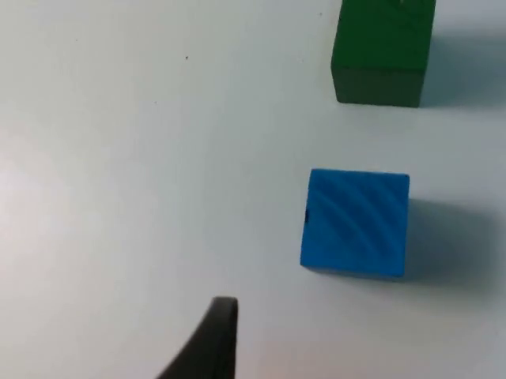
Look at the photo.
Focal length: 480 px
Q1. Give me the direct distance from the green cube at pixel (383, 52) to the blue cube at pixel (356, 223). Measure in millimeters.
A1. Around 93 millimeters.

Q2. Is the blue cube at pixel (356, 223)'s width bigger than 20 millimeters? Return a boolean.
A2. True

